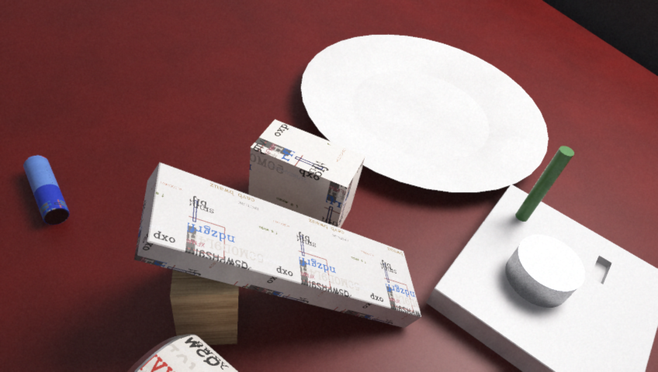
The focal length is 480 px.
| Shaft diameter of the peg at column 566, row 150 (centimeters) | 0.9 |
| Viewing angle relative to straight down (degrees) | 44 |
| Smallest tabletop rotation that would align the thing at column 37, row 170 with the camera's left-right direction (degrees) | 56 |
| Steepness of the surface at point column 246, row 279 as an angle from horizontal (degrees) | 90 |
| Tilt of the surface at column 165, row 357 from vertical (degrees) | 77 |
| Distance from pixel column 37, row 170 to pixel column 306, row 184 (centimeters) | 16.9 |
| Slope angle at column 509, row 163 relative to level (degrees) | 13 |
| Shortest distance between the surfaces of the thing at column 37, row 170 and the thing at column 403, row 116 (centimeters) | 17.7 |
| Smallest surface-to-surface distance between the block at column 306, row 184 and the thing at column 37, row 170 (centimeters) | 10.8 |
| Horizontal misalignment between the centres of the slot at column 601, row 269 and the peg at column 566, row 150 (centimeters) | 5.8 |
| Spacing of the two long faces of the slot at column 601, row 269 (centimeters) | 0.9 |
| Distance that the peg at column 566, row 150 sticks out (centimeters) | 6.2 |
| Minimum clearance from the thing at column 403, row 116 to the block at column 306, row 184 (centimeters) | 2.8 |
